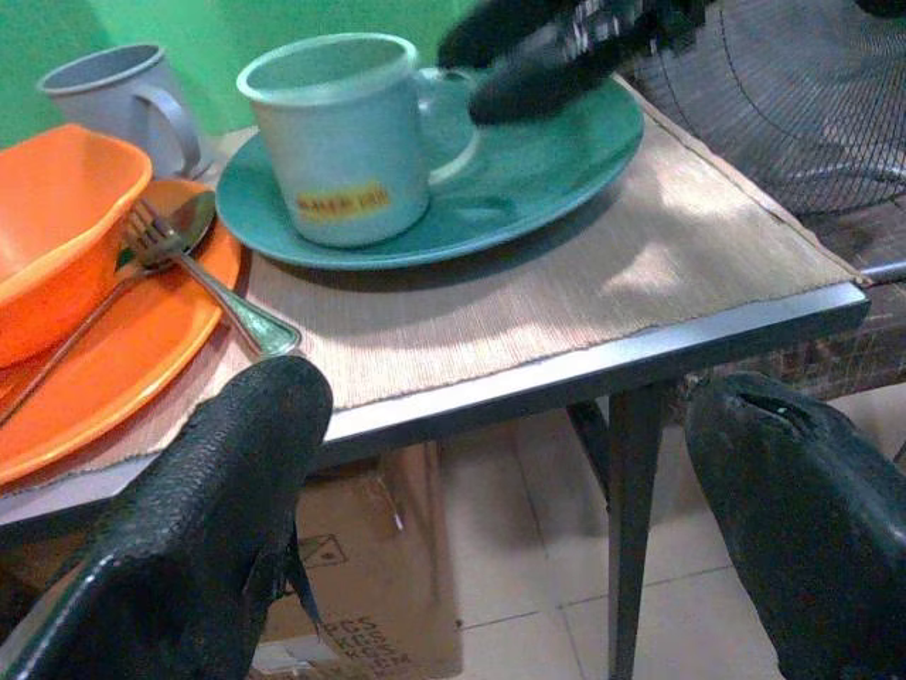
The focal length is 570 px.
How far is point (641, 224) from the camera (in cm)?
26.9
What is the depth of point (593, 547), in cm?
81.9
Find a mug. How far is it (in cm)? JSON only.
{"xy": [334, 98], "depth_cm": 23.0}
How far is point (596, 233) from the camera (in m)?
0.269
